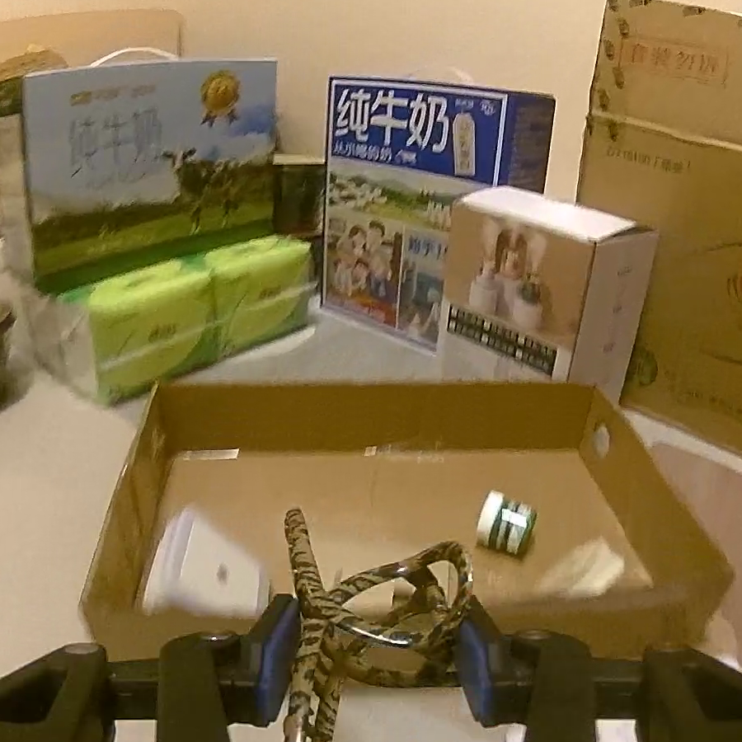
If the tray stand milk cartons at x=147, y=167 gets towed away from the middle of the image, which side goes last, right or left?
right
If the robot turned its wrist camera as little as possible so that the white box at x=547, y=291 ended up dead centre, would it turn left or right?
right
